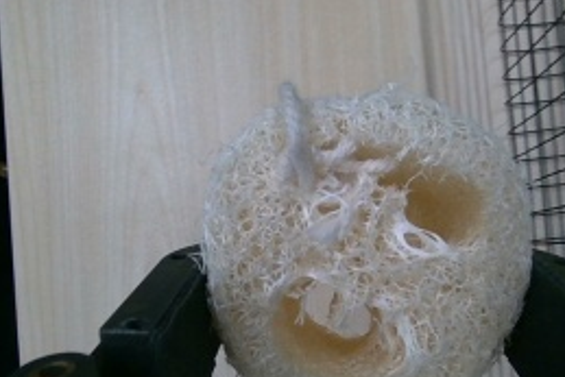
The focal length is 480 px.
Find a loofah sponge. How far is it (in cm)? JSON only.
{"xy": [365, 245], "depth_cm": 6.8}
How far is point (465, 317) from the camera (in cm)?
7.0
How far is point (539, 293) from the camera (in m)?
0.08
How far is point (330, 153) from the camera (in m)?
0.07
